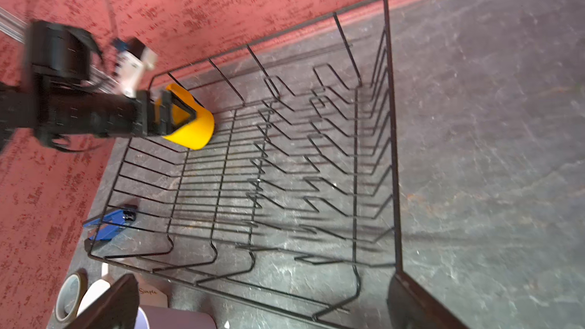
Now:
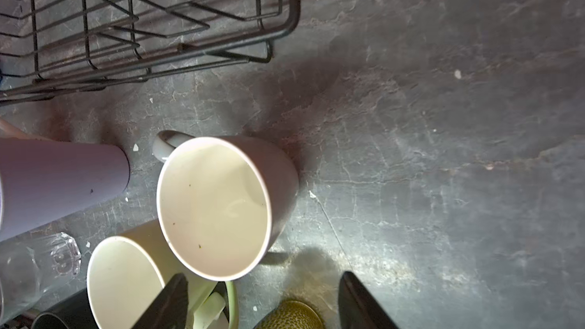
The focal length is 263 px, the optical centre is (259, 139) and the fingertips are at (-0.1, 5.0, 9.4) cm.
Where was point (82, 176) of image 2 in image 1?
out of view
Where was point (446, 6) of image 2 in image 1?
[516, 307]
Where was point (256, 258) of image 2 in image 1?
out of view
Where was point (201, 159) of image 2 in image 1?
out of view
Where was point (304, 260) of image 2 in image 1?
out of view
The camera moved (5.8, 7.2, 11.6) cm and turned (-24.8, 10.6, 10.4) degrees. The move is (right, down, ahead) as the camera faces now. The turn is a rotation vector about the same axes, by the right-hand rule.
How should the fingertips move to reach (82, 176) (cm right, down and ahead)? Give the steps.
Match in image 1: out of view, so can't triangulate
Estimated depth ≈ 26.6 cm
Right of the camera = (x - centre x) * depth / focal length = (82 - 259) * 26.6 / 263 = -17.9 cm
Down from the camera = (y - centre y) * depth / focal length = (176 - 139) * 26.6 / 263 = 3.7 cm
From the fingertips = (right, down, depth) - fingertips = (-17.9, 3.7, 26.6) - (-0.1, 5.0, 9.4) = (-17.8, -1.3, 17.2) cm
If I closed now, would that point be between the fingertips? no
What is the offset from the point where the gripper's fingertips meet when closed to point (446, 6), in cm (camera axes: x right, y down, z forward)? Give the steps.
Match in image 1: (516, 307)
Lens distortion: small, but non-square pixels can throw off triangulation
Estimated depth ≈ 19.0 cm
Right of the camera ≈ 13.6 cm
Down from the camera ≈ -9.0 cm
From the fingertips = (right, down, depth) - fingertips = (13.6, -9.0, 19.0) - (-0.1, 5.0, 9.4) = (13.7, -14.0, 9.6) cm
If I closed now, would that point be between the fingertips? no
